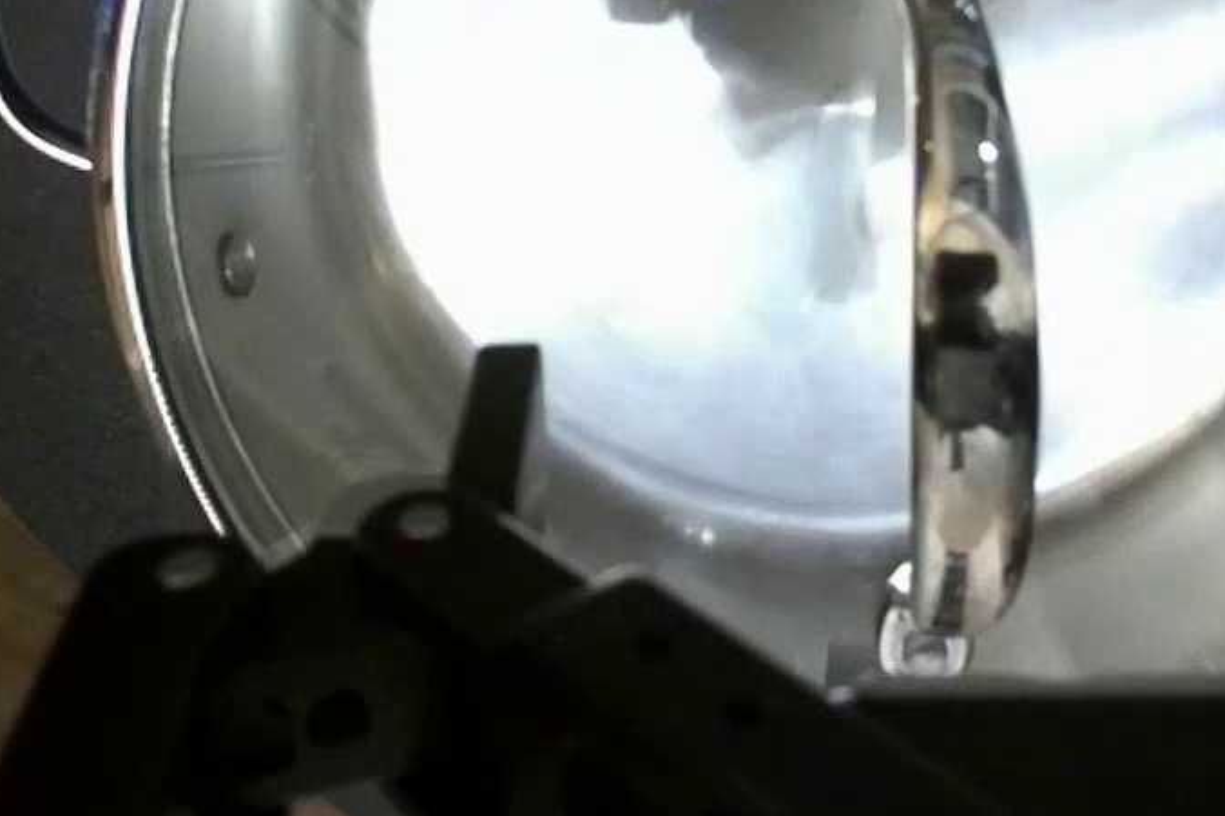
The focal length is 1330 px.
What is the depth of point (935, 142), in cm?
14.7
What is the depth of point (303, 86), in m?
0.29
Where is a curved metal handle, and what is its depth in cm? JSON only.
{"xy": [972, 229], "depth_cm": 14.2}
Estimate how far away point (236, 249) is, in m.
0.25
